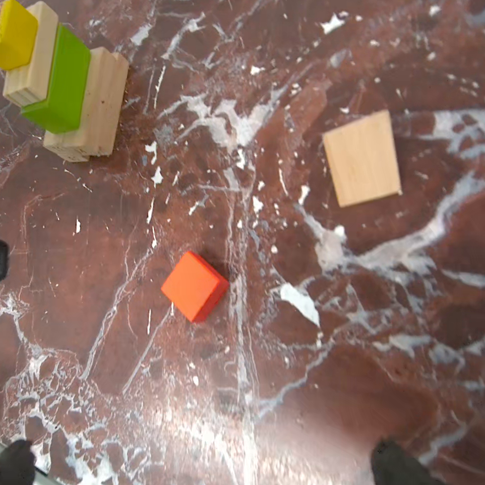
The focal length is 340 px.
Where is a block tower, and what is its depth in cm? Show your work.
Pixel: (65, 79)
Edges: (25, 116), (78, 38)
Apparent span = √((78 − 25)² + (116 − 38)²) = 94 px
True span ≈ 6.9 cm
Depth = focal length × true span / apparent span = 340 × 6.9 / 94 = 25.0 cm
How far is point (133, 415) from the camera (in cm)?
23.1
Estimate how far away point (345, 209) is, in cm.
18.7
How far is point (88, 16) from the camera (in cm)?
32.6
